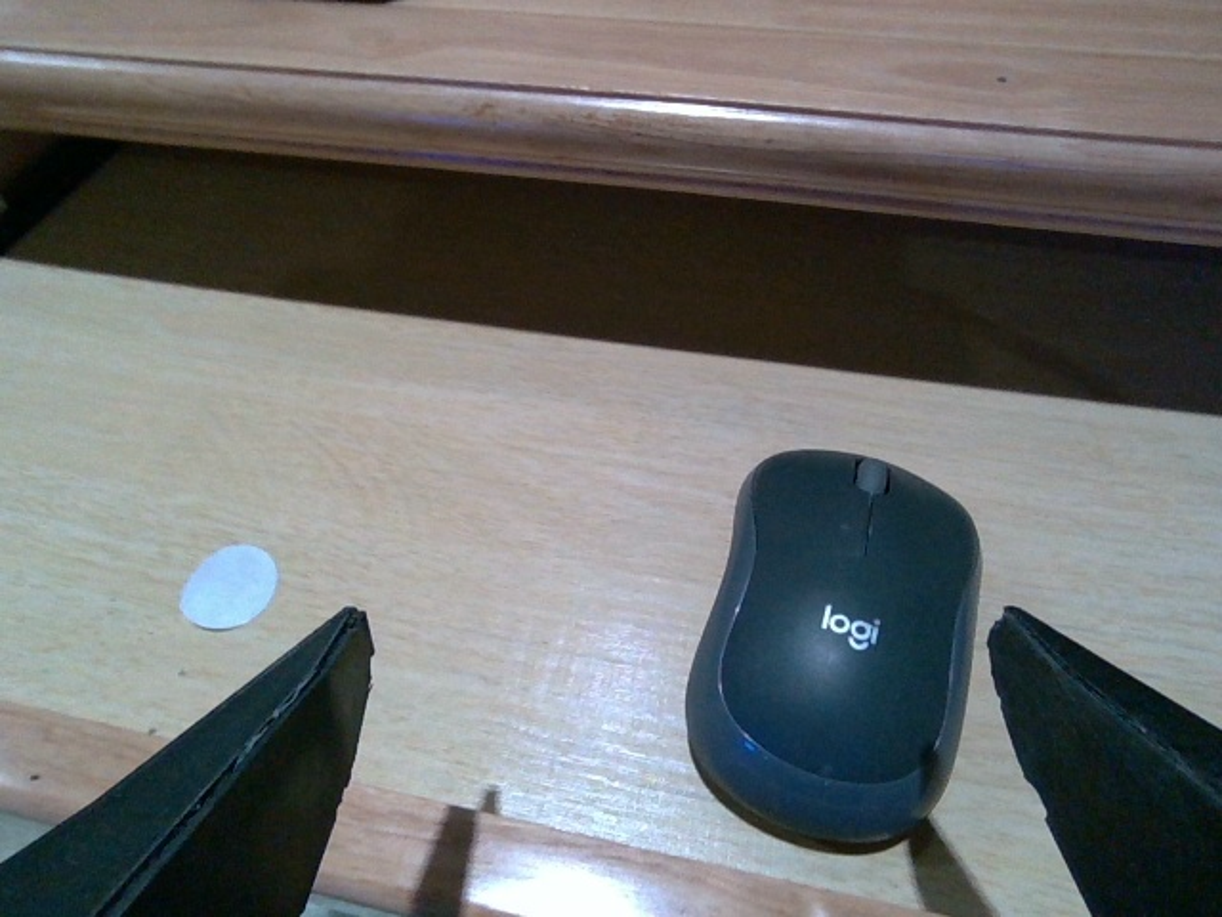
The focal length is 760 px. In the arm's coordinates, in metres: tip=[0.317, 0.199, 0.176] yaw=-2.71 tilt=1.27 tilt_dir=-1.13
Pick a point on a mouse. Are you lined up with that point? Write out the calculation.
Mouse: at (829, 677)
Going straight down, the gripper lands at: (656, 826)
Offset right in the picture ≈ 0.033 m
Offset up in the picture ≈ 0.017 m
Picture right, in the arm's axes = (cos(yaw), sin(yaw)) = (cos(-2.71), sin(-2.71)) = (-0.908, -0.418)
Picture up, in the arm's axes = (-sin(yaw), cos(yaw)) = (0.418, -0.908)
Move = offset right × picture right + offset up × picture up = 0.033 × (-0.908, -0.418) + 0.017 × (0.418, -0.908) = (-0.023, -0.029) m
New position = tip + move = (0.317, 0.199) + (-0.023, -0.029) = (0.294, 0.170) m
Length of the move = √((-0.023)² + (-0.029)²) = 0.037 m
Lined up (within 0.02 m)? 0.037 ≥ 0.02, so no
